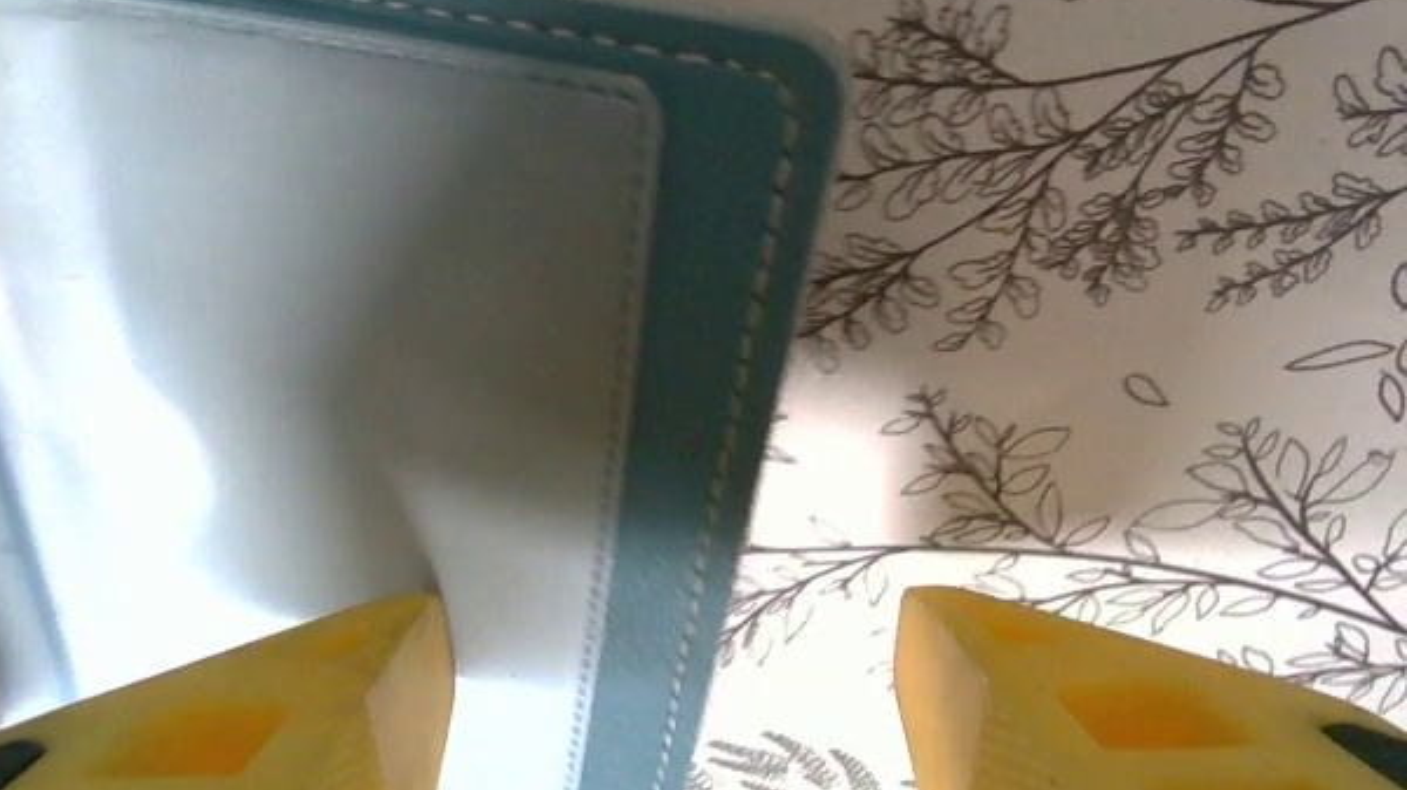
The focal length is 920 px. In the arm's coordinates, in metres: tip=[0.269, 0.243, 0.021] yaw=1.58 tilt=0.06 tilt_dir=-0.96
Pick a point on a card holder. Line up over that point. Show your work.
Card holder: pixel (341, 277)
Going straight down, the gripper lands at: (675, 612)
Error right in the picture ≈ -0.029 m
Error up in the picture ≈ 0.038 m
Picture right, in the arm's axes = (cos(yaw), sin(yaw)) = (cos(1.58), sin(1.58)) = (-0.009, 1.000)
Picture up, in the arm's axes = (-sin(yaw), cos(yaw)) = (-1.000, -0.009)
Move = error right × picture right + error up × picture up = -0.029 × (-0.009, 1.000) + 0.038 × (-1.000, -0.009) = (-0.038, -0.029) m
Target = tip + move = (0.269, 0.243) + (-0.038, -0.029) = (0.231, 0.214) m
Length of the move = √((-0.038)² + (-0.029)²) = 0.048 m
Already lined up (within 0.02 m)? 0.048 ≥ 0.02, so no
